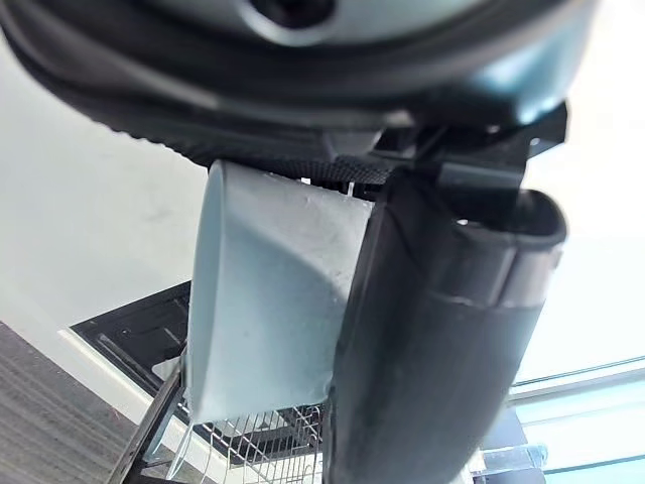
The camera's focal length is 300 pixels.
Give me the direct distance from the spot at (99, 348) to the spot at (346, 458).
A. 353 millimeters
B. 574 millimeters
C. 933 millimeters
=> C
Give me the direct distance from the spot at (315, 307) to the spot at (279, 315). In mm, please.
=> 11 millimeters
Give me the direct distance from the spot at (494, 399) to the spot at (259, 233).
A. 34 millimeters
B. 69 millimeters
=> B
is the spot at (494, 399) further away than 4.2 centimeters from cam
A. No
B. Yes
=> B
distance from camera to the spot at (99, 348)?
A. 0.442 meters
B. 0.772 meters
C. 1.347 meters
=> B
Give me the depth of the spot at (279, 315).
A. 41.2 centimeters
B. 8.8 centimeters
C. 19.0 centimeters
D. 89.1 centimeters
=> B
